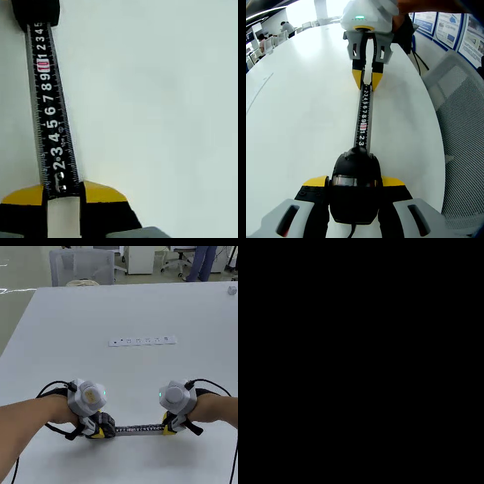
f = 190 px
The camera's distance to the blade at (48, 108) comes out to 12.8 centimeters.
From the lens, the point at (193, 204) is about 14.6 centimeters away.
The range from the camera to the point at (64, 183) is 11.4 centimeters.
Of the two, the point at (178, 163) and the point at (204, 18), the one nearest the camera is the point at (178, 163).
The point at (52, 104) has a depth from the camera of 12.9 centimeters.
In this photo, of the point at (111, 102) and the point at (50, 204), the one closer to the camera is the point at (50, 204).
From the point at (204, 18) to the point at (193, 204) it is 22.6 centimeters.
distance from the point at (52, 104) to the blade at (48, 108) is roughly 0.4 centimeters
